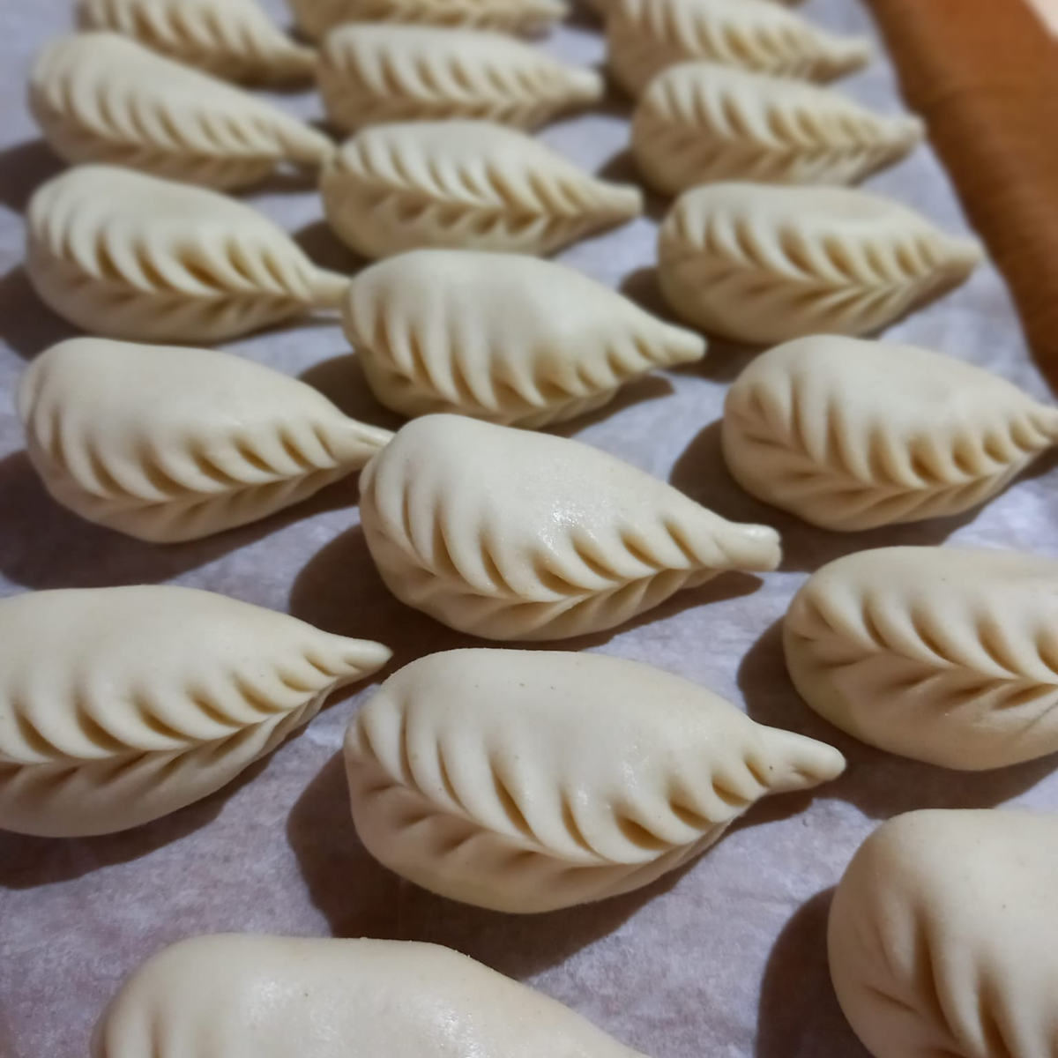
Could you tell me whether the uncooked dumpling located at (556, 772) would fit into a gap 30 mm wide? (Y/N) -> N
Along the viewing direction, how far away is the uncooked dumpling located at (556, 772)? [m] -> 0.265 m
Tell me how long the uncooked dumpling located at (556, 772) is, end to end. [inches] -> 3.5 in
